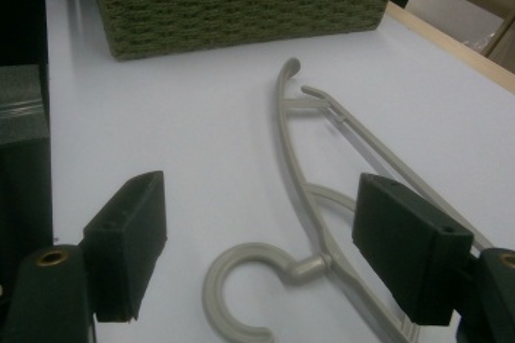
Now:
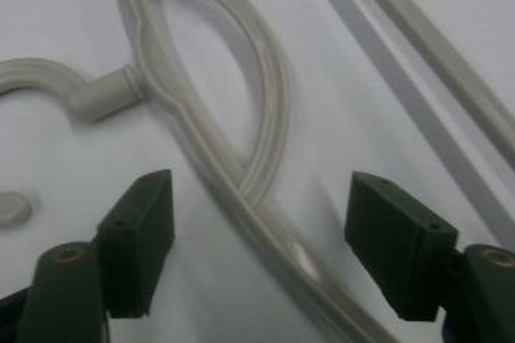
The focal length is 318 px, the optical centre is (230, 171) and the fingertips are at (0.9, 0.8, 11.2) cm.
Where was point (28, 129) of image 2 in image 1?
[259, 286]
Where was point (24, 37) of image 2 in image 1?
[244, 227]
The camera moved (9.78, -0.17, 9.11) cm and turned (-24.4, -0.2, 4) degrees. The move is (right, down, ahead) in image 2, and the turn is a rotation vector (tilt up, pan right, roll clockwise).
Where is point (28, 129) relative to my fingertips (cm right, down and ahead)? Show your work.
Same point in image 1: (259, 286)
Lens distortion: small
With the camera's turn undone = (259, 286) rotated by (24.4, 0.2, -4) degrees = (261, 144)
Parallax in x = 261 - 28 = 233 px
Pixels from centre = 261 - 230 = 31 px
Depth = (focal length · move right - pixels from centre · move ahead) / parallax = (318 · 9.78 - 31 · 9.11) / 233 = (3110.04 - 282.41) / 233 = 2827.63 / 233 = 12.1 cm
Right of the camera = (x - centre x) · depth / focal length = (28 - 230) · 12.1 / 318 = -7.7 cm
Down from the camera = (y - centre y) · depth / focal length = (129 - 171) · 12.1 / 318 = -1.6 cm
Offset = (right, down, depth) - fingertips = (-7.7, -1.6, 12.1) - (0.9, 0.8, 11.2) = (-8.6, -2.4, 0.9) cm
Between the fingers? no
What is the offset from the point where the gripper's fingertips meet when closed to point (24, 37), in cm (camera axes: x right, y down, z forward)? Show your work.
Same point in image 1: (244, 227)
Lens distortion: small
With the camera's turn undone = (244, 227) rotated by (24.4, 0.2, -4) degrees = (244, 88)
Parallax in x = 244 - 24 = 220 px
Pixels from centre = 244 - 230 = 14 px
Depth = (focal length · move right - pixels from centre · move ahead) / parallax = (318 · 9.78 - 14 · 9.11) / 220 = (3110.04 - 127.54) / 220 = 2982.5 / 220 = 13.6 cm
Right of the camera ≈ -9.0 cm
Down from the camera ≈ -5.8 cm
Offset = (right, down, depth) - fingertips = (-9.0, -5.8, 13.6) - (0.9, 0.8, 11.2) = (-9.9, -6.6, 2.4) cm
Between the fingers? no
